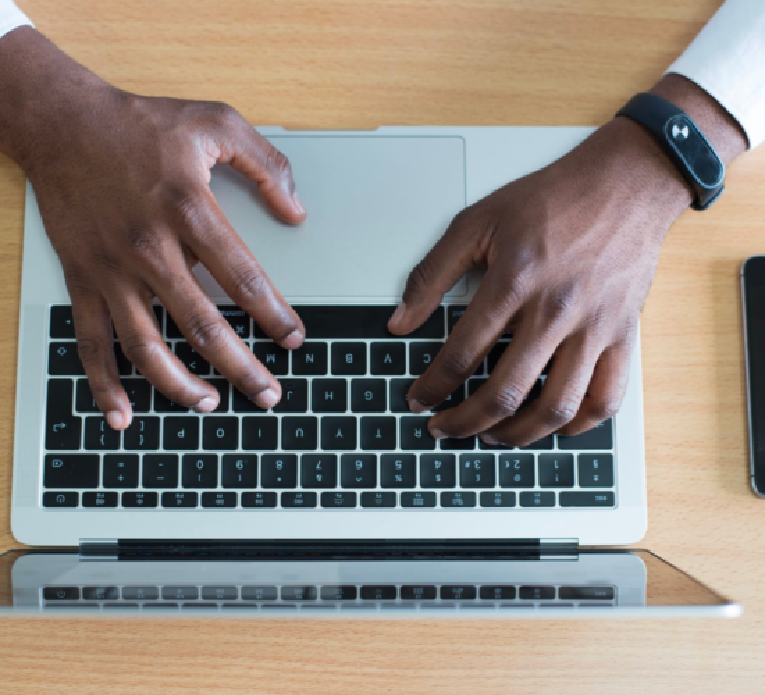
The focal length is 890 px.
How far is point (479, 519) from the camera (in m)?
0.423
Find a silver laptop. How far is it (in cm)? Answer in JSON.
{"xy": [323, 406], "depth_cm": 42.8}
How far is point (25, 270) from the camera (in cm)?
43.7
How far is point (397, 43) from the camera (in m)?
0.454
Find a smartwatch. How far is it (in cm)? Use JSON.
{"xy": [680, 145], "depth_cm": 41.8}
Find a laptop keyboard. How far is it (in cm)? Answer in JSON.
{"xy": [305, 431], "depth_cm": 42.7}
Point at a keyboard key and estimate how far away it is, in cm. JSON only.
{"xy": [360, 323], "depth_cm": 43.1}
